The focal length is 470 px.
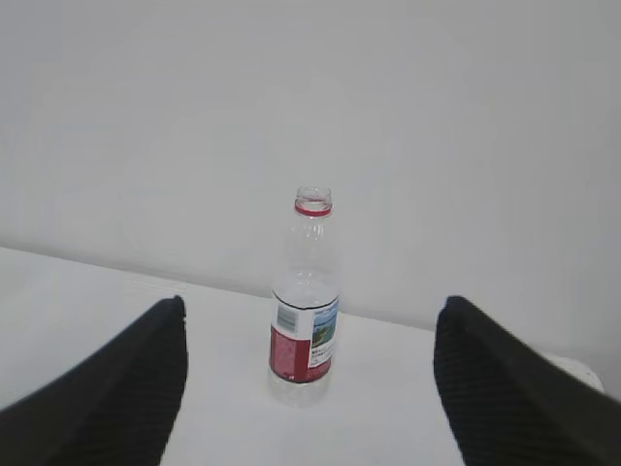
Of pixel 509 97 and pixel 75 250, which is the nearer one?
pixel 509 97

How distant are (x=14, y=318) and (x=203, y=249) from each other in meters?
0.226

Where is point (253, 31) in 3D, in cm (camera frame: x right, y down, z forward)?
(-6.2, -19.2, 50.0)

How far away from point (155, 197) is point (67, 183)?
126mm

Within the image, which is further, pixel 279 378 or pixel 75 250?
pixel 75 250

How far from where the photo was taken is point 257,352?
0.526 m

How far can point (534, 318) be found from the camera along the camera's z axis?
57.4 centimetres

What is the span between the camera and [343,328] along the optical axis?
0.571m

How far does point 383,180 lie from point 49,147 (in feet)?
1.407

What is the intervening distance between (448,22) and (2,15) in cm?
49.9

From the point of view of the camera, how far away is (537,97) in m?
0.469

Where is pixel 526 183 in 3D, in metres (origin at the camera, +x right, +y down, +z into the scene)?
(0.226, -0.033, 0.507)

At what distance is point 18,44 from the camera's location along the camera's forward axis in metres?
0.563

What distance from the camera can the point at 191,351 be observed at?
52.3cm

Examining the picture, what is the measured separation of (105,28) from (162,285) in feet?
1.032

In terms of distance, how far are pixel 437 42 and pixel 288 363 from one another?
0.339 m

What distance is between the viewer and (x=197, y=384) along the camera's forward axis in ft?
1.584

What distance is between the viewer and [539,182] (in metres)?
0.503

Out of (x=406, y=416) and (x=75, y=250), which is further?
(x=75, y=250)

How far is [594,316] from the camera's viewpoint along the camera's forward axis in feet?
1.822

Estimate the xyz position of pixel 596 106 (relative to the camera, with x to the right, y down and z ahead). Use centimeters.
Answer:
(27.2, -10.5, 46.1)
